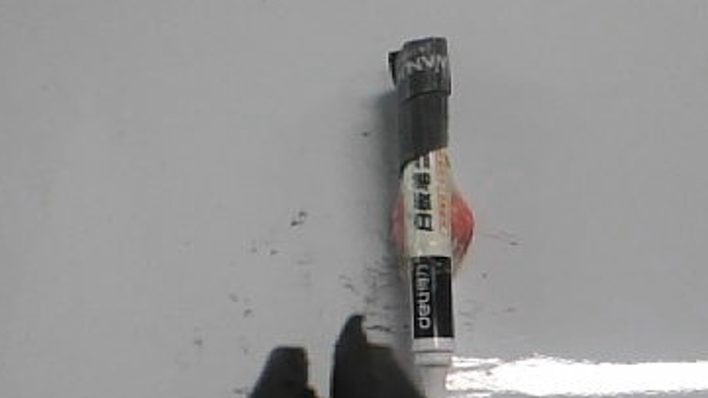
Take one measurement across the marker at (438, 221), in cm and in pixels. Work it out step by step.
Real size ~ 2.9 cm
Edges: (394, 223), (471, 221)
Size in pixels = sqrt((471 - 394)**2 + (223 - 221)**2) = 77 px
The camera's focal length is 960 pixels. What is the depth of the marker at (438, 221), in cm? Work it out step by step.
Distance from the camera = focal length * real size / size in pixels = 960 * 2.9 / 77 = 36.2 cm
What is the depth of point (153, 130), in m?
0.37
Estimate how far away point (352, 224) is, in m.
0.36
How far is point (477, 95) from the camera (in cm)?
36.9
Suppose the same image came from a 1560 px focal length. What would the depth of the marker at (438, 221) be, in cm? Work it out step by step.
Distance from the camera = focal length * real size / size in pixels = 1560 * 2.9 / 77 = 58.8 cm
